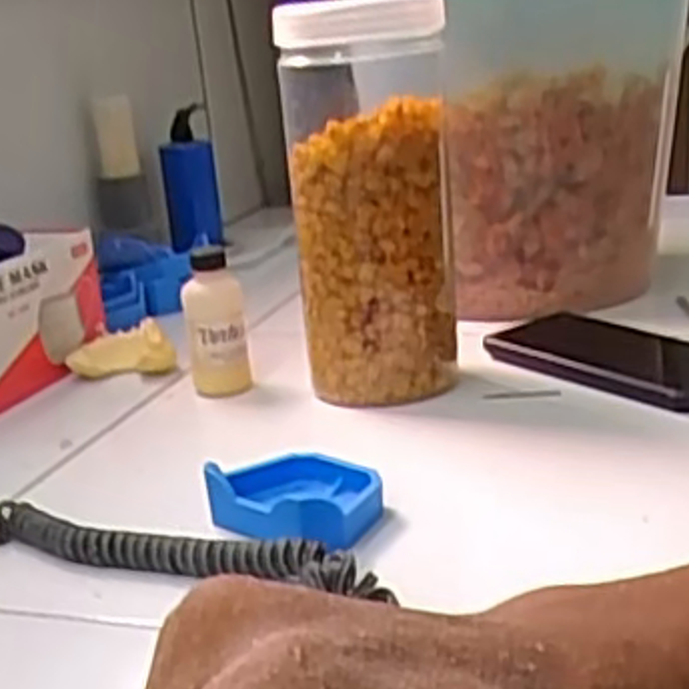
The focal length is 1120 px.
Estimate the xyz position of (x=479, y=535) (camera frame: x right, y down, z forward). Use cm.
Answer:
(7.2, 10.2, 59.3)

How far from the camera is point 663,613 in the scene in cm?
25.8

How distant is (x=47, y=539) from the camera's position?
492 mm

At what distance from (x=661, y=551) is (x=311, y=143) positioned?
27.9 cm

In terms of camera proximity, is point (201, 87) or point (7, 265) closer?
point (7, 265)

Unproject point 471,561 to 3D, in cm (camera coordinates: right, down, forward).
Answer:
(6.9, 11.7, 59.4)

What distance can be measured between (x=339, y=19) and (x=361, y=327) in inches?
6.14

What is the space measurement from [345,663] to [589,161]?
62.4 centimetres

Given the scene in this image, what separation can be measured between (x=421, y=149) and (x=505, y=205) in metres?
0.17

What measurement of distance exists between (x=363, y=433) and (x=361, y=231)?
0.11m

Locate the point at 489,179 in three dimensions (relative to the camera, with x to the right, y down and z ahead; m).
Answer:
(0.096, -0.106, 0.772)

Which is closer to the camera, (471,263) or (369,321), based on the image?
(369,321)

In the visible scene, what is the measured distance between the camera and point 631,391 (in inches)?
24.44

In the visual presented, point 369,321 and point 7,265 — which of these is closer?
point 369,321

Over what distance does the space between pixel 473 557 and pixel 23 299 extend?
32.7 cm

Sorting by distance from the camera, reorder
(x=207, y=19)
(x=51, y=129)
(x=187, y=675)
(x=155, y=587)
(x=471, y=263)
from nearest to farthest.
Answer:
(x=187, y=675), (x=155, y=587), (x=471, y=263), (x=51, y=129), (x=207, y=19)

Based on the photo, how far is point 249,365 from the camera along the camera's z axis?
69.6 centimetres

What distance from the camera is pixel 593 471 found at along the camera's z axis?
0.57 metres

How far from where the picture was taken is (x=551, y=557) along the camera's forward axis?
579 mm

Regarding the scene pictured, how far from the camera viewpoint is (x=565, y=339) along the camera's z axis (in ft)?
2.33

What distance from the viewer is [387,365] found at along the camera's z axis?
0.64 metres

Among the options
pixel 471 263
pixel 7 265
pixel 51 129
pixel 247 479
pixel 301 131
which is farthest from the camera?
pixel 51 129

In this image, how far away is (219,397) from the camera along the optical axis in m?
0.69
